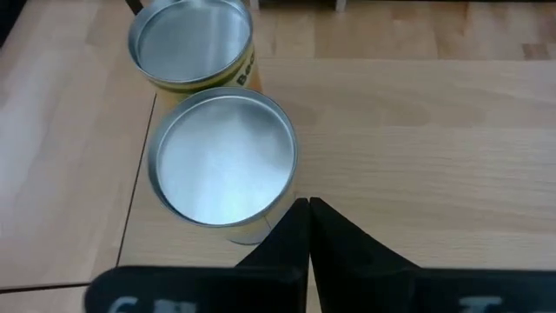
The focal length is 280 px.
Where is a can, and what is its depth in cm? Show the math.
Pixel: (222, 155)
Edges: (195, 224), (260, 94)
Size in the image = sqrt((260 - 195)^2 + (224 - 94)^2) = 145 px
True size ≈ 6.4 cm
Distance from the camera = focal length * true size / size in the image = 280 * 6.4 / 145 = 12.4 cm
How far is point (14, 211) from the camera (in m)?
0.264
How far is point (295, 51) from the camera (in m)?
0.324
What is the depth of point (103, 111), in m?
0.302
